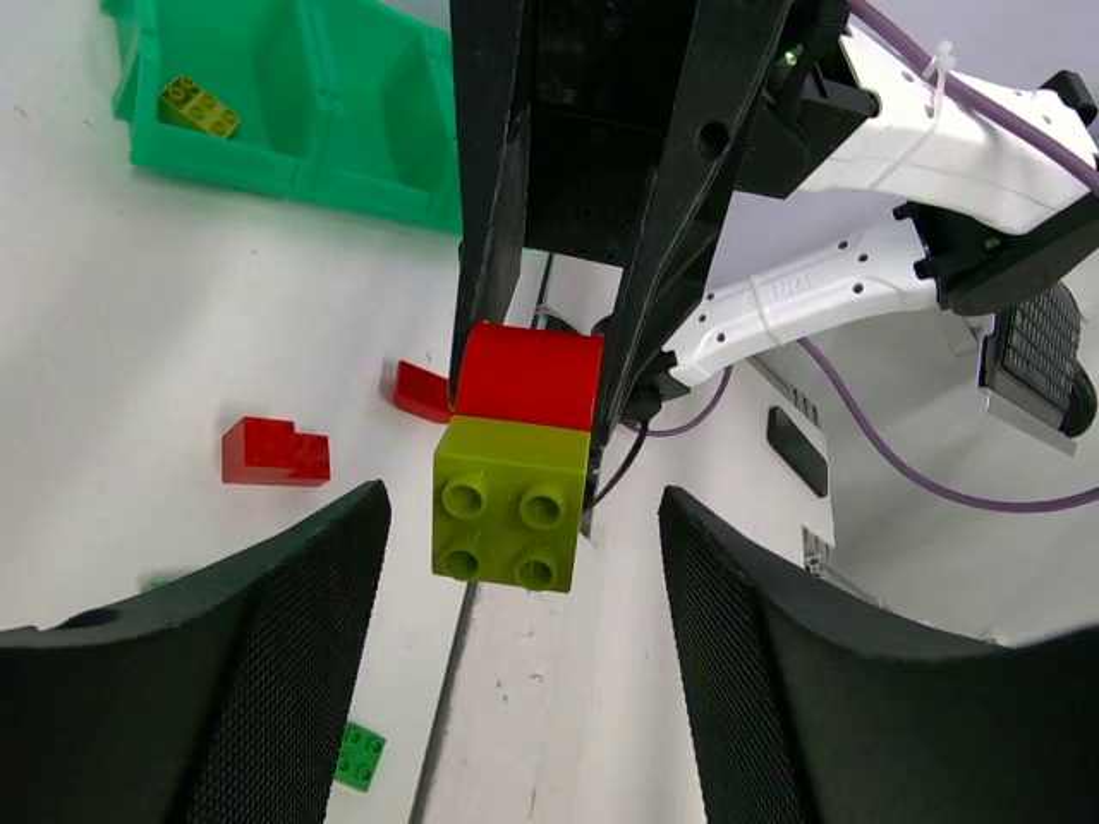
Prompt: A scanner reads this picture one horizontal line at a time, beginning with the bottom line. Which of the yellow-green lego at (509,479) or the dark green lego at (361,751) does it reach first?
A) the yellow-green lego B) the dark green lego
Response: B

Prompt: Would cropping away the right half of this picture keep the dark green lego at (361,751) in view?
A) yes B) no
Response: A

